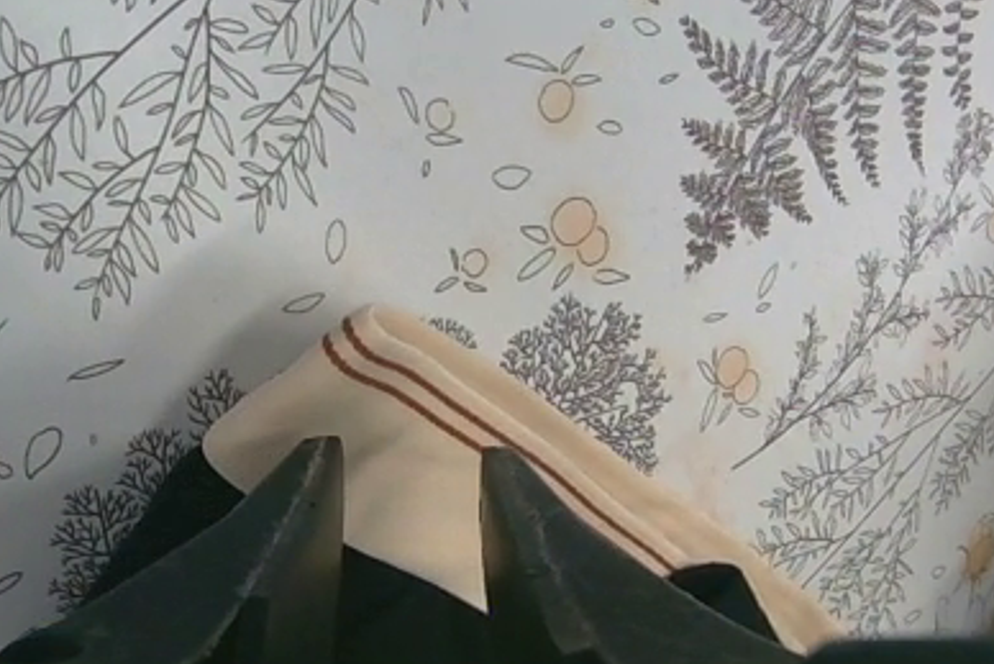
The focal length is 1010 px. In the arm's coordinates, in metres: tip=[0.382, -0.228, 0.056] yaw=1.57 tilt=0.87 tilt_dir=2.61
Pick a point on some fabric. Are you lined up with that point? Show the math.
Fabric: at (413, 403)
Where the gripper would land if lowered straight down: (329, 426)
Offset right in the picture ≈ 0.015 m
Offset up in the picture ≈ 0.003 m
Picture right, in the arm's axes = (cos(yaw), sin(yaw)) = (cos(1.57), sin(1.57)) = (0.001, 1.000)
Picture up, in the arm's axes = (-sin(yaw), cos(yaw)) = (-1.000, 0.001)
Move = offset right × picture right + offset up × picture up = 0.015 × (0.001, 1.000) + 0.003 × (-1.000, 0.001) = (-0.003, 0.015) m
Goal = tip + move = (0.382, -0.228) + (-0.003, 0.015) = (0.379, -0.213) m
Length of the move = √((-0.003)² + 0.015²) = 0.015 m
Lined up (within 0.02 m)? 0.015 < 0.02, so yes
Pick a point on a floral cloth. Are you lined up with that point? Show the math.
Floral cloth: at (777, 78)
Where the gripper would land if lowered straight down: (329, 426)
Offset right in the picture ≈ 0.113 m
Offset up in the picture ≈ 0.065 m
Picture right, in the arm's axes = (cos(yaw), sin(yaw)) = (cos(1.57), sin(1.57)) = (0.001, 1.000)
Picture up, in the arm's axes = (-sin(yaw), cos(yaw)) = (-1.000, 0.001)
Move = offset right × picture right + offset up × picture up = 0.113 × (0.001, 1.000) + 0.065 × (-1.000, 0.001) = (-0.065, 0.113) m
Goal = tip + move = (0.382, -0.228) + (-0.065, 0.113) = (0.317, -0.115) m
Length of the move = √((-0.065)² + 0.113²) = 0.130 m
Lined up (within 0.02 m)? 0.130 ≥ 0.02, so no
